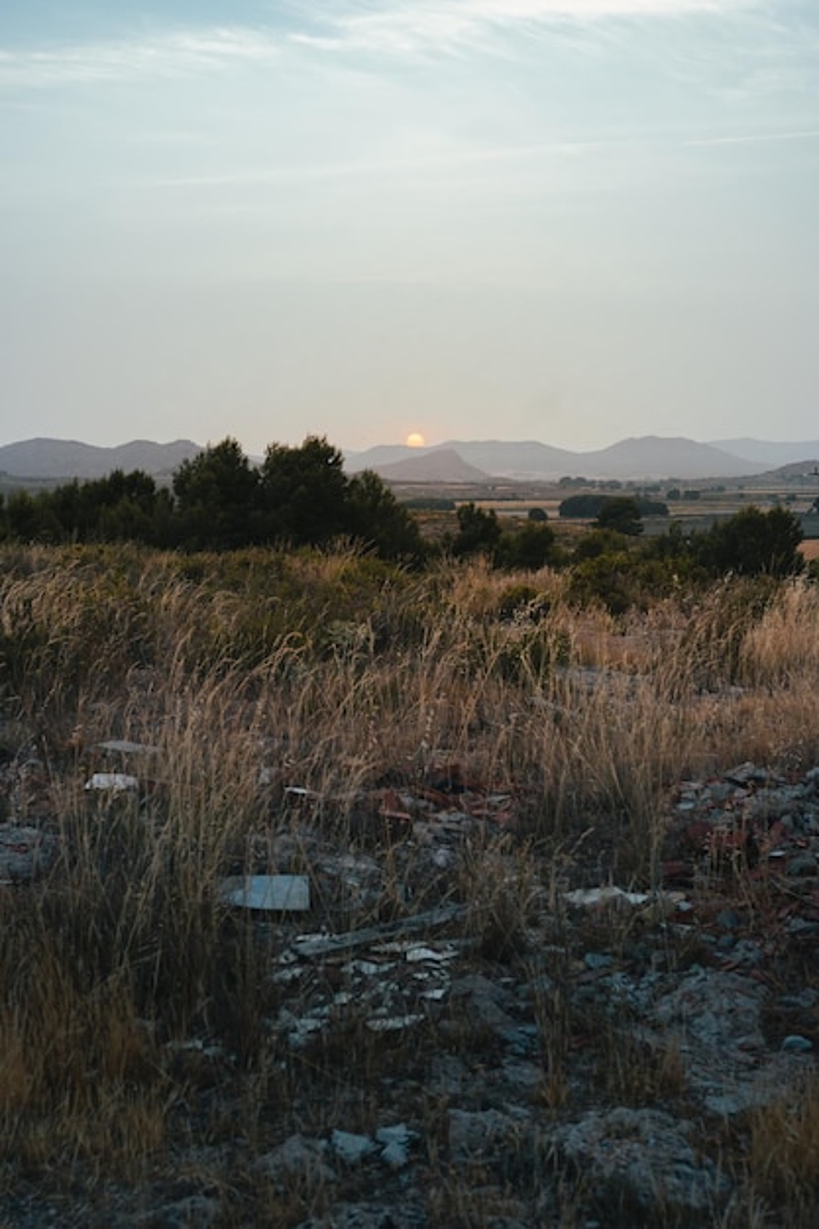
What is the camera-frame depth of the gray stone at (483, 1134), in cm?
303.3
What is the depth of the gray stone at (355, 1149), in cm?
299.8
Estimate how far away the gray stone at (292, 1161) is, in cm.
290.6
